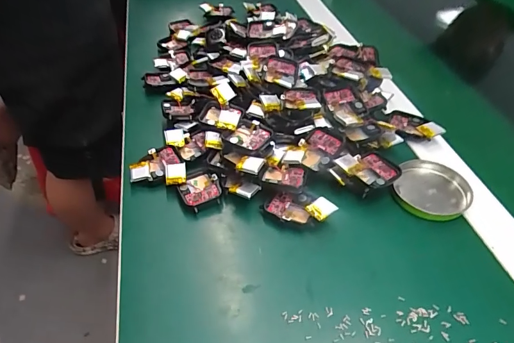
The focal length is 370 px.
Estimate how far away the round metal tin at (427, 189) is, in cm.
33.3
